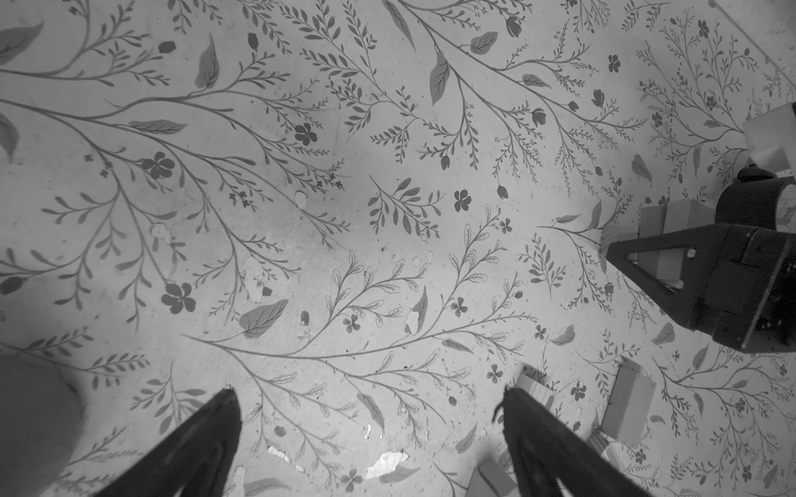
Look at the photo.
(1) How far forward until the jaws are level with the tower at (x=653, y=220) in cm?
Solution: 14.9 centimeters
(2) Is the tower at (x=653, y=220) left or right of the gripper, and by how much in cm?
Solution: 23.1 centimeters right
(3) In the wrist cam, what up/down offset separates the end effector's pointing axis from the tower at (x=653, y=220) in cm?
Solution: 0.2 centimeters up
